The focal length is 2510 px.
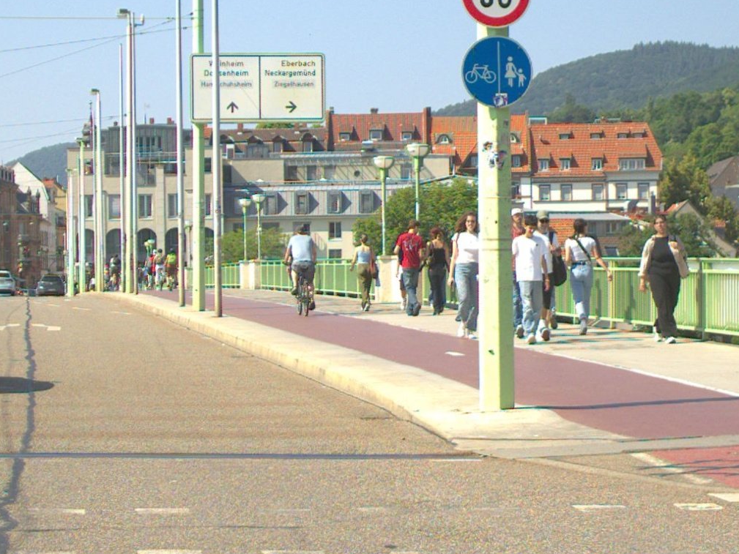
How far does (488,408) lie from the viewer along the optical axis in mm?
20470

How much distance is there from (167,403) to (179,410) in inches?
40.4

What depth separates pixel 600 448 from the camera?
1800 centimetres

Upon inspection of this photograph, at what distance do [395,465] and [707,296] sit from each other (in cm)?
1684

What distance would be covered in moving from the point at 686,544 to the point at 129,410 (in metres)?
9.55

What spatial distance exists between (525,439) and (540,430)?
46cm

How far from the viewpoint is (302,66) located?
186 ft

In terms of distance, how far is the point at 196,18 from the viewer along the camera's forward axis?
62.7 meters

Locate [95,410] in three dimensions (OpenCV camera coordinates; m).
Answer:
(-2.34, 1.14, 21.46)

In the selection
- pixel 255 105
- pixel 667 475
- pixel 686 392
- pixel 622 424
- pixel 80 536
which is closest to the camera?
pixel 80 536

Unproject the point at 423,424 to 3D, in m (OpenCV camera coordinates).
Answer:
(0.44, 1.18, 20.25)

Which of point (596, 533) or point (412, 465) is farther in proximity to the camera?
point (412, 465)

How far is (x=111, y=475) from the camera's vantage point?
15775mm

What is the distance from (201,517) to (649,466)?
435 centimetres

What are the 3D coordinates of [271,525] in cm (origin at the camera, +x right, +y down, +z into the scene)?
(-52, 130, 1319)

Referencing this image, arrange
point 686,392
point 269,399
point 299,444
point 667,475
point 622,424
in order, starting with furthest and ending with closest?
1. point 269,399
2. point 686,392
3. point 622,424
4. point 299,444
5. point 667,475

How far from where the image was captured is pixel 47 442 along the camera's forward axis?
1826 cm

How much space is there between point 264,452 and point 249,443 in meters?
0.73

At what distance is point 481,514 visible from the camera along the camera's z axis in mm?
13892

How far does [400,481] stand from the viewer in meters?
15.5

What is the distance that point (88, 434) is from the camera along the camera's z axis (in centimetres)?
1907

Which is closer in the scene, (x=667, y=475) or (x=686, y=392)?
(x=667, y=475)

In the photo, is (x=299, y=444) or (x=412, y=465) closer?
(x=412, y=465)
